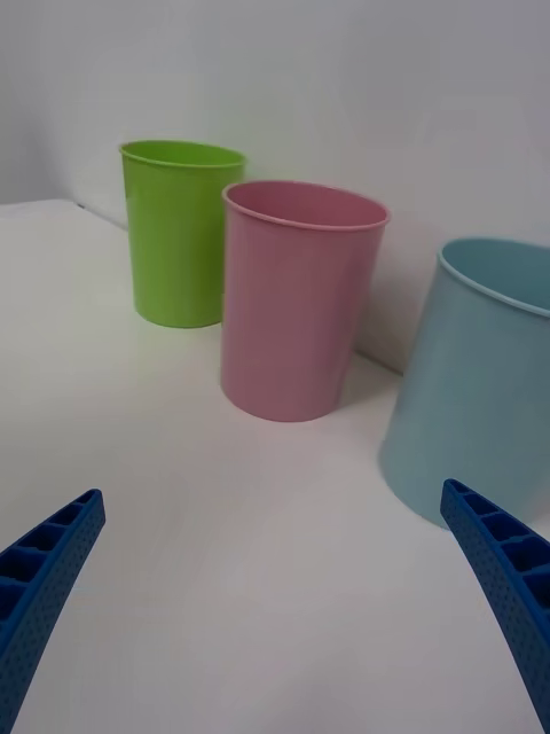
The distance from the camera to point (407,54) is 0.455m.
The Euclidean distance from point (111,115) to point (407,54) measures 0.588m.
Between point (285,548) and point (18,64), the distance is 1.180m.
From the viewpoint of this photo, point (64,177) is 1.028m away.
Point (125,523) lies at roughly 0.371m from the camera.
The distance separating point (444,443) and point (125,523) is roughly 0.270m.
The estimated depth of point (285,548) from the camera is 0.368m.
The estimated depth of point (111,115) from the camera is 0.823m.
